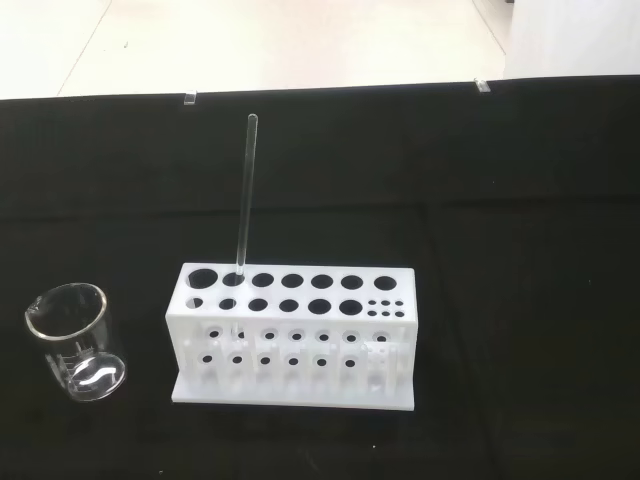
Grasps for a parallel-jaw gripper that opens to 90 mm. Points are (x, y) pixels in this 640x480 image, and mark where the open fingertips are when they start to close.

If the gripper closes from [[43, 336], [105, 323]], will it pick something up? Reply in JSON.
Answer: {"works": false, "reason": "too_narrow"}

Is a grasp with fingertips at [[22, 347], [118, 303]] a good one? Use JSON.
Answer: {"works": true}

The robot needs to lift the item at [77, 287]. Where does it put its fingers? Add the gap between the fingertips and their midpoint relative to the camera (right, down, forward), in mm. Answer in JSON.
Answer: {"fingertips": [[23, 351], [122, 309]], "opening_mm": 90, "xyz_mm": [-228, 82, 566]}

